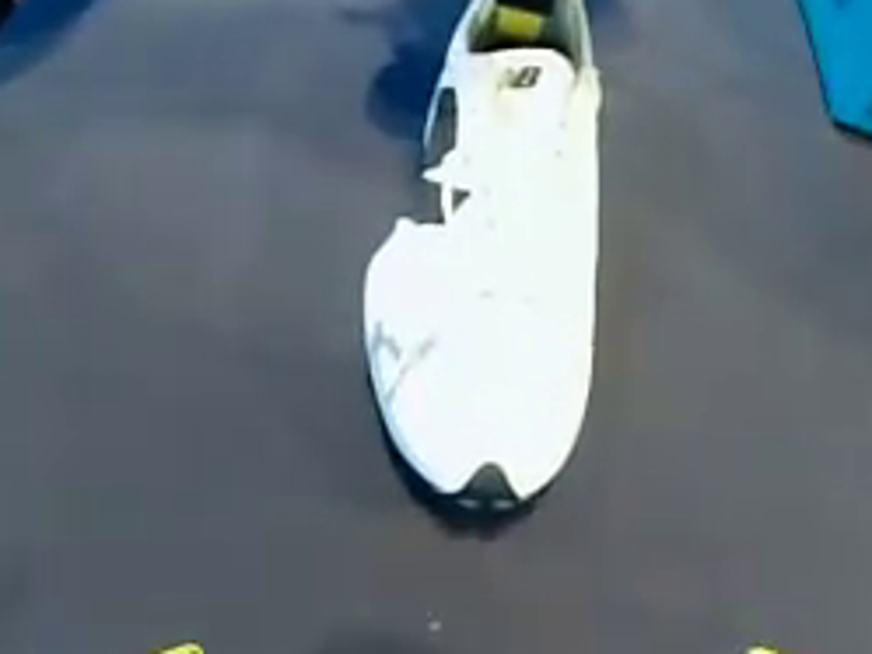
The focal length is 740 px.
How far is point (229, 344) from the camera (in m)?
0.358
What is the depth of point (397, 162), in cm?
41.3
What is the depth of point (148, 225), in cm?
37.9
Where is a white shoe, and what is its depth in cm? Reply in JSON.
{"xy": [478, 285], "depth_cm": 30.3}
